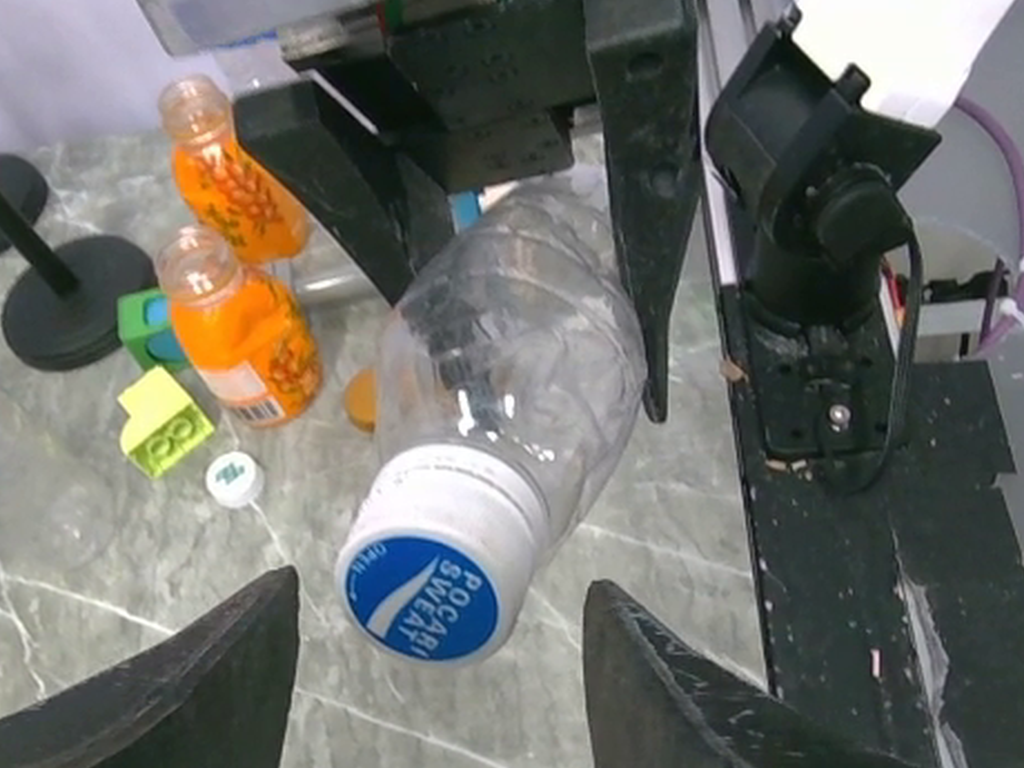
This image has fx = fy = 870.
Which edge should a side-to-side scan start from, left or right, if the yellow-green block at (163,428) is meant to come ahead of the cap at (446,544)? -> left
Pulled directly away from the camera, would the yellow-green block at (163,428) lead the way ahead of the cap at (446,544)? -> yes
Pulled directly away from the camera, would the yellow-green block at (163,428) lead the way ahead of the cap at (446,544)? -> yes
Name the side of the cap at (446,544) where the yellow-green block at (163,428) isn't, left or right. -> right
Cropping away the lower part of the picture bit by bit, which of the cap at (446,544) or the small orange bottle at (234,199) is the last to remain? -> the small orange bottle
